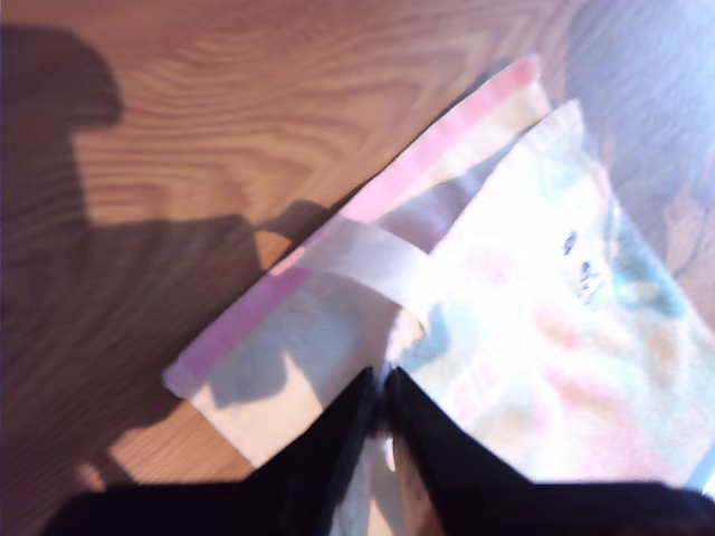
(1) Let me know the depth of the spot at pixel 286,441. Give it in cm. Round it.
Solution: Approximately 20 cm.
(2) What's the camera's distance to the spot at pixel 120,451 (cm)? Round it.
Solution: Estimated at 17 cm.
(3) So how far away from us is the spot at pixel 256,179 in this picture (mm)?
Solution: The depth is 201 mm.
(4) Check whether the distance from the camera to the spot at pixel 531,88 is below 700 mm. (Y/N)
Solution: Y
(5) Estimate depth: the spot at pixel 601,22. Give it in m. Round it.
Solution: That's 0.31 m.
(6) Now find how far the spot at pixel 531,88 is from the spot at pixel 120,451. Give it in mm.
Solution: My estimate is 256 mm.
